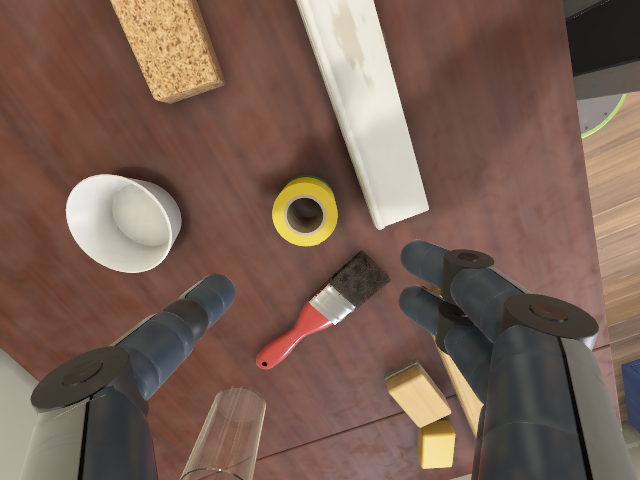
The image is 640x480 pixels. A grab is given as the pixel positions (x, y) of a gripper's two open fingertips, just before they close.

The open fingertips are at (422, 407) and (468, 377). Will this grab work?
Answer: No

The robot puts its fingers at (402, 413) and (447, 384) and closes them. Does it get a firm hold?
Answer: Yes

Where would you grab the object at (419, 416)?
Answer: [[383, 389], [443, 379]]

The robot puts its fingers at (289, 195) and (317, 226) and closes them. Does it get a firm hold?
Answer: No

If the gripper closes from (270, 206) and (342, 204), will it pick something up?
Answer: Yes

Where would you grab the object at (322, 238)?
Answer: [[266, 199], [345, 216]]

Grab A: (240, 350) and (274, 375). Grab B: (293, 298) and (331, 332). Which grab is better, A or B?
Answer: B

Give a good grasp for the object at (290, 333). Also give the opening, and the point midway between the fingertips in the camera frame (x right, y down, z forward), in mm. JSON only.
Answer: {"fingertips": [[295, 301], [330, 330]], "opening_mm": 66, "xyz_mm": [-9, 101, 358]}

